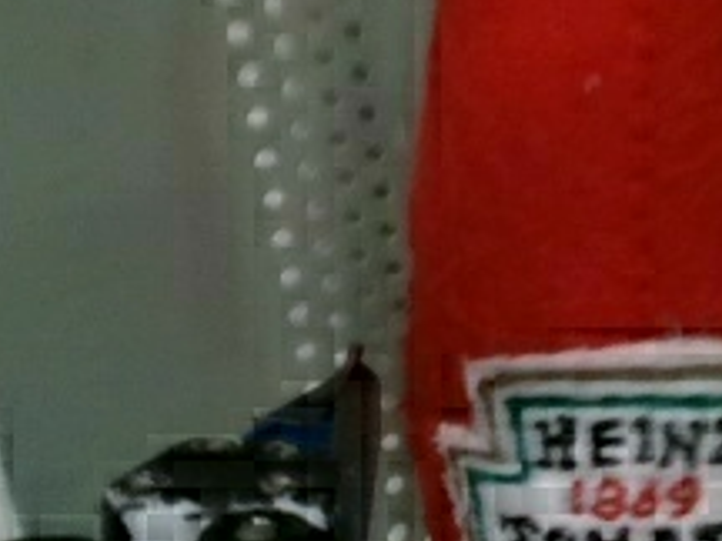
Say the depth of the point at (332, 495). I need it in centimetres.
Roughly 11.5cm from the viewpoint.
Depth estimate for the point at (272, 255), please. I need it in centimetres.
The point at (272, 255) sits about 18.8cm away.
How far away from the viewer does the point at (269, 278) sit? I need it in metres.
0.189m.
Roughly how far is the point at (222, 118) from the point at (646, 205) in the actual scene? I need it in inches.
Roughly 3.0in in a straight line.
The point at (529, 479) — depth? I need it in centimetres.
Around 15.9cm.
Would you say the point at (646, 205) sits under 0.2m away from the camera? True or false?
true
